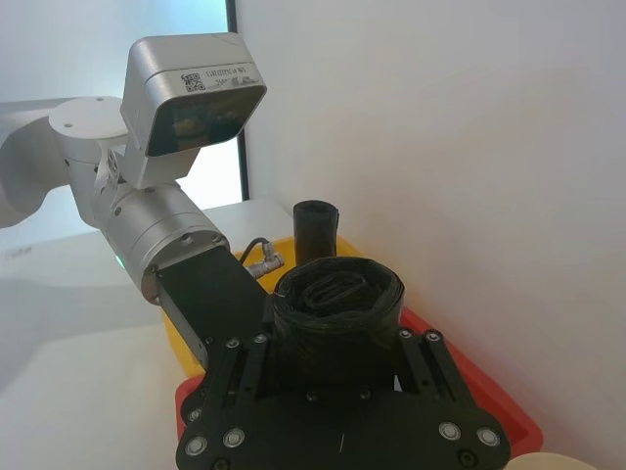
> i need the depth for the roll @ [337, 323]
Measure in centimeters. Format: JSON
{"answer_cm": 11.1}
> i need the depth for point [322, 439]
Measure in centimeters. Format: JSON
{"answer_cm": 9.8}
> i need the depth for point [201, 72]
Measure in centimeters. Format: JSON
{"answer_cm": 11.9}
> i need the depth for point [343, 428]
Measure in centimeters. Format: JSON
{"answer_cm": 10.1}
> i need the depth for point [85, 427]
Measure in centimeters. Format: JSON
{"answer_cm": 37.0}
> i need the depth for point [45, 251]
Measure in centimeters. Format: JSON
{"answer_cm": 64.6}
